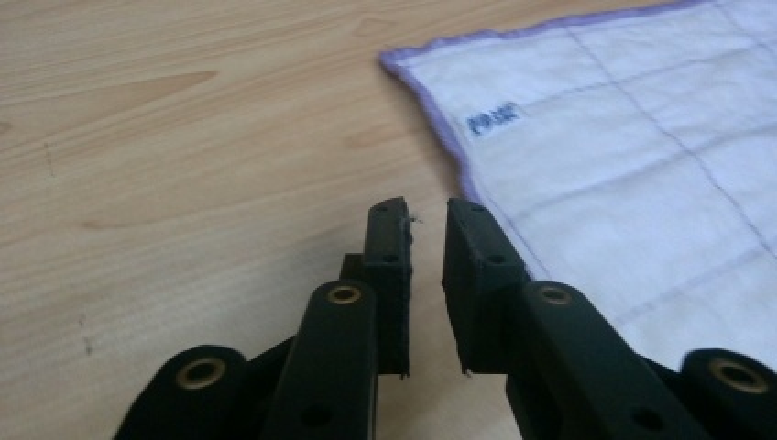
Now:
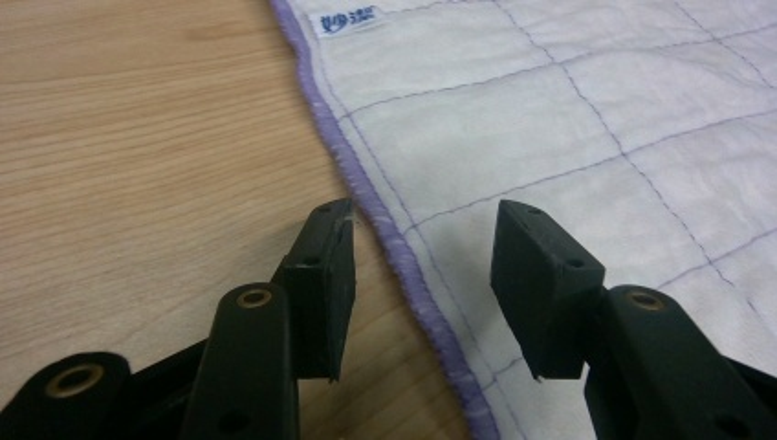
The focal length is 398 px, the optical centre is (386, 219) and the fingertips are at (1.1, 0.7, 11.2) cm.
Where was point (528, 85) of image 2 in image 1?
[668, 180]
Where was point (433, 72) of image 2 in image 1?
[577, 171]
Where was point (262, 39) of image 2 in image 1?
[413, 142]
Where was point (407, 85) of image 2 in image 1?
[557, 186]
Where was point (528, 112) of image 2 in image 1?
[672, 209]
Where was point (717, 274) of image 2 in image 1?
out of view
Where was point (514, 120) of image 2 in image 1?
[660, 218]
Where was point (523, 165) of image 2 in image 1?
[677, 268]
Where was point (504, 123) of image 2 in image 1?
[653, 223]
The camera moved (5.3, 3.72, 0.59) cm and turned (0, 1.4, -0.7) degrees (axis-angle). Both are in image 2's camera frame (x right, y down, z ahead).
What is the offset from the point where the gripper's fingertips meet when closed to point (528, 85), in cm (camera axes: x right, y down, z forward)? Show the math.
Match in image 1: (668, 180)
Lens distortion: small
Without the rotation = (668, 180) rotated by (0, -1.4, 0.7) degrees = (654, 184)
Parallax in x = 654 - 528 = 126 px
Pixels from centre = 654 - 386 = 268 px
Depth = (focal length × move right - pixels from centre × move ahead) / parallax = (398 × 5.3 - 268 × 0.59) / 126 = (2109.4 - 158.12) / 126 = 1951.28 / 126 = 15.5 cm
Right of the camera = (x - centre x) × depth / focal length = (528 - 386) × 15.5 / 398 = 5.5 cm
Down from the camera = (y - centre y) × depth / focal length = (85 - 219) × 15.5 / 398 = -5.2 cm
From the fingertips = (right, down, depth) - fingertips = (5.5, -5.2, 15.5) - (1.1, 0.7, 11.2) = (4.4, -5.9, 4.3) cm
If I closed now, would that point be between the fingertips? no
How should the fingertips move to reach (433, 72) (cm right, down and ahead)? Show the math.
Match in image 1: (577, 171)
Lens distortion: small
Without the rotation = (577, 171) rotated by (0, -1.4, 0.7) degrees = (566, 174)
Parallax in x = 566 - 433 = 133 px
Pixels from centre = 566 - 386 = 180 px
Depth = (focal length × move right - pixels from centre × move ahead) / parallax = (398 × 5.3 - 180 × 0.59) / 133 = (2109.4 - 106.2) / 133 = 2003.2 / 133 = 15.1 cm
Right of the camera = (x - centre x) × depth / focal length = (433 - 386) × 15.1 / 398 = 1.8 cm
Down from the camera = (y - centre y) × depth / focal length = (72 - 219) × 15.1 / 398 = -5.6 cm
From the fingertips = (right, down, depth) - fingertips = (1.8, -5.6, 15.1) - (1.1, 0.7, 11.2) = (0.7, -6.3, 3.9) cm
If I closed now, would that point be between the fingertips? no
